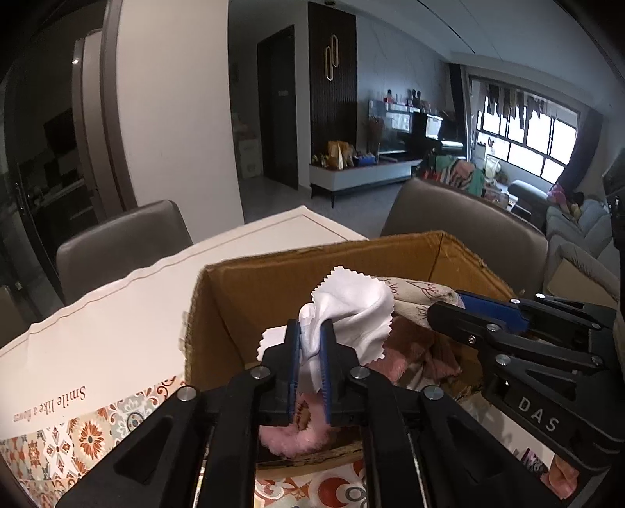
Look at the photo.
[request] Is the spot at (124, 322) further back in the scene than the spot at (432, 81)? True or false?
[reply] false
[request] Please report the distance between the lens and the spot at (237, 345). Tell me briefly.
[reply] About 23.2 centimetres from the camera.
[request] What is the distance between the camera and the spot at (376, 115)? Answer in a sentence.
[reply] Its depth is about 244.2 centimetres.
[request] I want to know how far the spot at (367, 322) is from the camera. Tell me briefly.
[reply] Somewhere near 13.0 centimetres.
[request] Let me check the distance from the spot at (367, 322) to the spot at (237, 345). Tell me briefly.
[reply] Looks like 15.7 centimetres.
